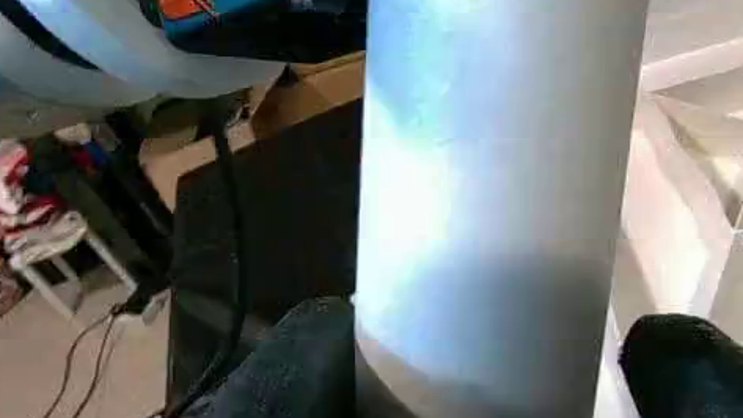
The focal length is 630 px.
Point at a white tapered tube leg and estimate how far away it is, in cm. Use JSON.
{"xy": [508, 14], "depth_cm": 7.4}
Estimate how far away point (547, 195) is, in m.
0.080
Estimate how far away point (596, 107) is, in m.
0.079
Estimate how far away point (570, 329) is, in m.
0.086
